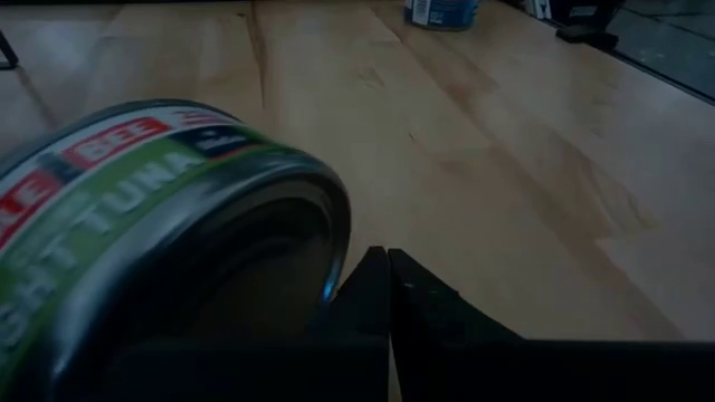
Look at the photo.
Between the spot at (363, 219) and the spot at (397, 142), which is at greater depth?

spot at (397, 142)

Estimate the distance between the camera and the spot at (45, 233). Report lengths in cm.

5.7

Camera distance of the spot at (95, 173) (cm)?

6.1

From this vantage point, how far off is the spot at (677, 297) (cm)?

14.1

Please report the distance between the lens and the spot at (489, 325). Report lengths in cm.

6.3

depth from camera for the spot at (537, 278)
Report lengths in cm.

14.5

The spot at (45, 233) is how far from the spot at (677, 297) (cm)?

19.7

